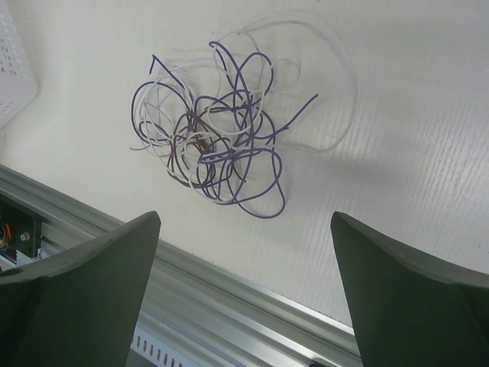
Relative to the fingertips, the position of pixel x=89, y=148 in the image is higher.
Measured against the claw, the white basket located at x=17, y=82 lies left.
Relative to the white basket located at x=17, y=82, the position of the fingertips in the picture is lower.
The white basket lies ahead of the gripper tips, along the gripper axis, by 9.7 in.
